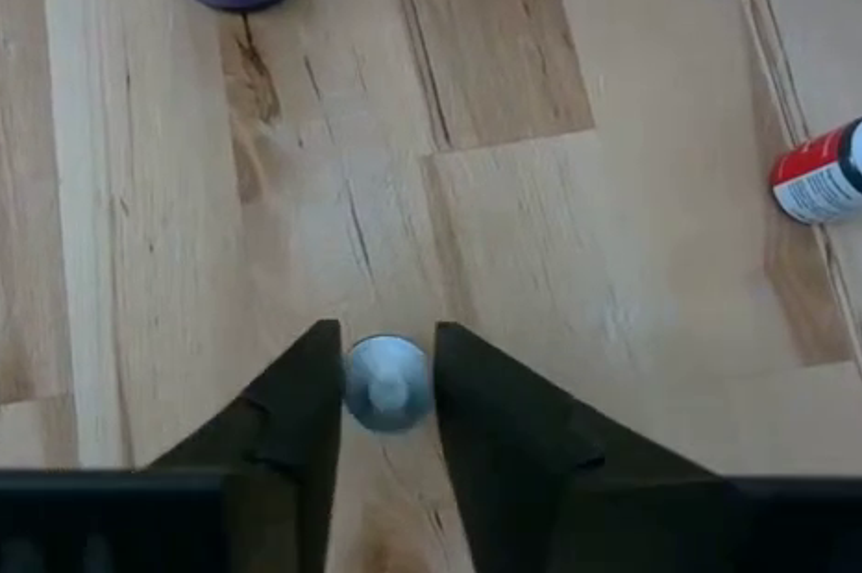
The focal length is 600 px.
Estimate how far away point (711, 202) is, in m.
0.14
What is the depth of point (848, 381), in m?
0.13
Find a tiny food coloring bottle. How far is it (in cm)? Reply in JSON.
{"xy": [387, 379], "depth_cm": 10.0}
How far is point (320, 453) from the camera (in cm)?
7.2
